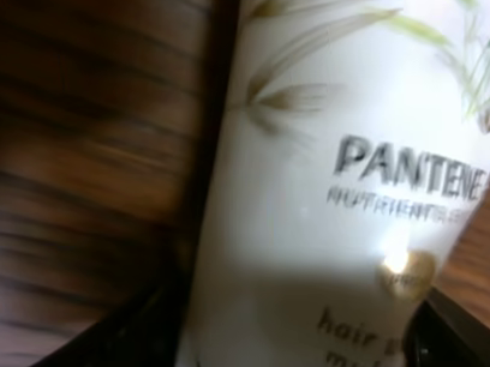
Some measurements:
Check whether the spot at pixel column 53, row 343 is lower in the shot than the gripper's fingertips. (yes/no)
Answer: Yes.
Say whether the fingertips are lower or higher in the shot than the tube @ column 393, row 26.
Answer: Lower.
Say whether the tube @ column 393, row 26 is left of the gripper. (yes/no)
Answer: No.
